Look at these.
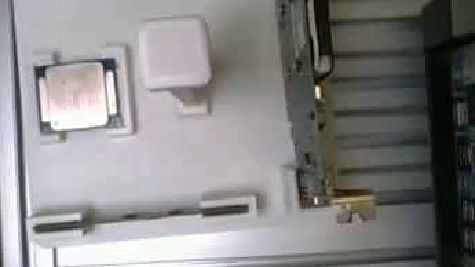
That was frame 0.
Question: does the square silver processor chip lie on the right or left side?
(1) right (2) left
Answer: 2

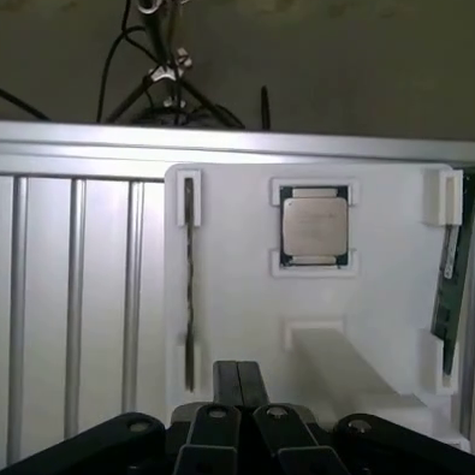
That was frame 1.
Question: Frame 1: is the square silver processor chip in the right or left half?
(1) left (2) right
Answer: 2

